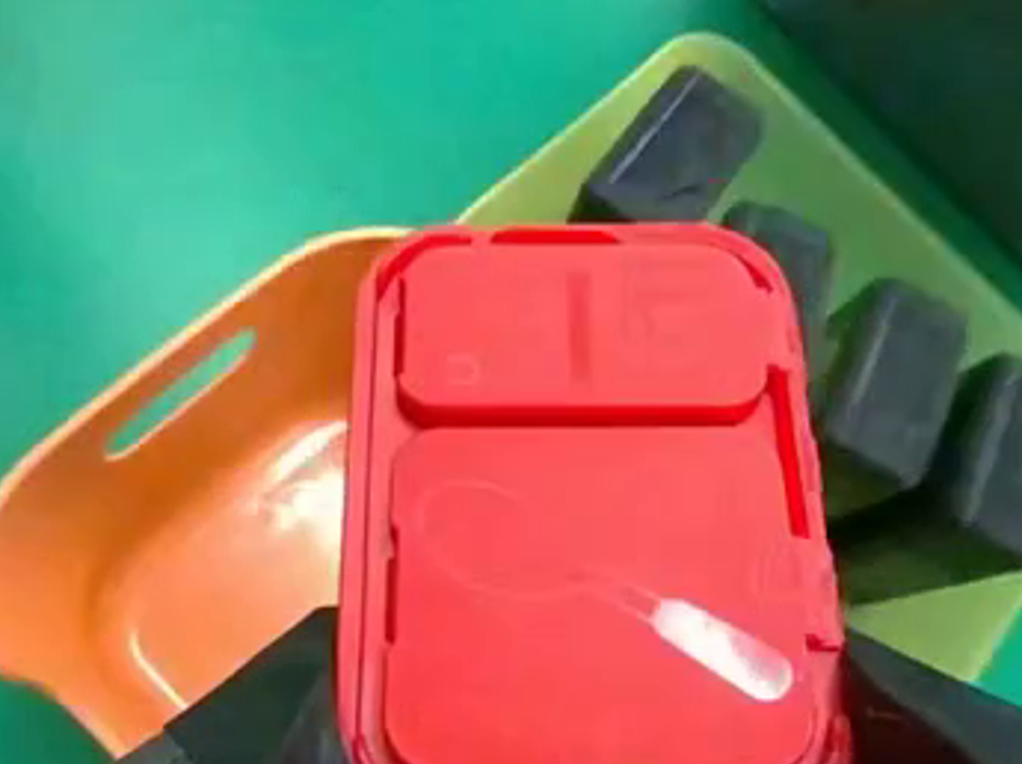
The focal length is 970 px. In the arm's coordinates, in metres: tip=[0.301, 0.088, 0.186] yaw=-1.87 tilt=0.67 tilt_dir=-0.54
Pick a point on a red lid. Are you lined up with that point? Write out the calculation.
Red lid: at (590, 525)
Where the gripper would land, going straight down: (577, 647)
Offset right in the image ≈ -0.006 m
Offset up in the image ≈ 0.008 m
Image right, in the arm's axes = (cos(yaw), sin(yaw)) = (cos(-1.87), sin(-1.87)) = (-0.295, -0.956)
Image up, in the arm's axes = (-sin(yaw), cos(yaw)) = (0.956, -0.295)
Move = offset right × image right + offset up × image up = -0.006 × (-0.295, -0.956) + 0.008 × (0.956, -0.295) = (0.009, 0.003) m
New position = tip + move = (0.301, 0.088) + (0.009, 0.003) = (0.310, 0.091) m
Distance to move = √(0.009² + 0.003²) = 0.009 m
Lined up (within 0.02 m)? 0.009 < 0.02, so yes
